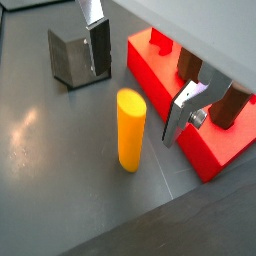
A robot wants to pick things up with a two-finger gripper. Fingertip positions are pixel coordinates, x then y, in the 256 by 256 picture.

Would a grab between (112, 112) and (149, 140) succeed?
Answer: Yes

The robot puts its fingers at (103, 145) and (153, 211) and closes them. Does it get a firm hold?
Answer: No

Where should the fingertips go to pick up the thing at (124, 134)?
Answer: [[109, 105], [153, 150]]

